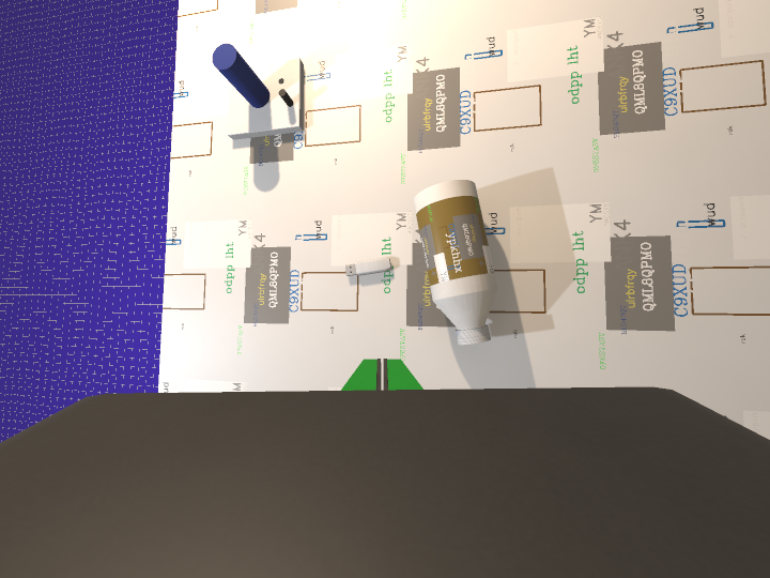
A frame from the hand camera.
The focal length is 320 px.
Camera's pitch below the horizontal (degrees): 79
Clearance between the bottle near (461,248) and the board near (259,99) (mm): 167
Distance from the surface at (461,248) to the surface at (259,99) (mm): 289
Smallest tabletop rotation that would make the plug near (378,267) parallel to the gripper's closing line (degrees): 7
